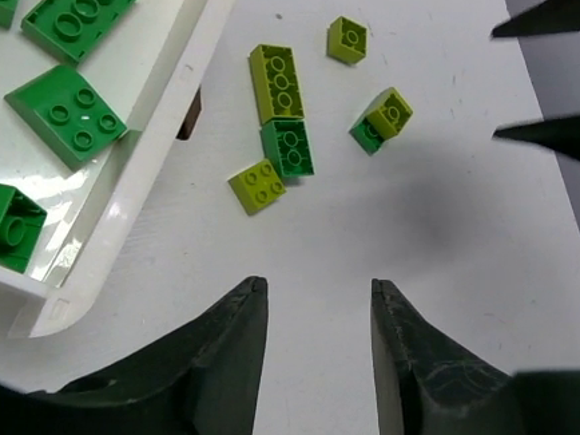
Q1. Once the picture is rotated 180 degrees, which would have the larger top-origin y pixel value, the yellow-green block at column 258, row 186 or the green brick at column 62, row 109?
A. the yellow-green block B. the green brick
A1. B.

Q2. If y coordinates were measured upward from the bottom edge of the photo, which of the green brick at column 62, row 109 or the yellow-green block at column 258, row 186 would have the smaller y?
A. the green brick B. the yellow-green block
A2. B.

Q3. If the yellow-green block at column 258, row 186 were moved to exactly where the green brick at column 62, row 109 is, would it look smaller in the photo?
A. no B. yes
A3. A.

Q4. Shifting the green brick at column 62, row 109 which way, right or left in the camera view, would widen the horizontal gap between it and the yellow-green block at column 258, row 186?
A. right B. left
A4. B.

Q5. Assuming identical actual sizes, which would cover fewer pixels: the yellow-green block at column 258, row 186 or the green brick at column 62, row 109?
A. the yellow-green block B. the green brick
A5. A.

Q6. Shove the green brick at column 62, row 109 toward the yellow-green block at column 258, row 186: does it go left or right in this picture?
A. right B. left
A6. A.

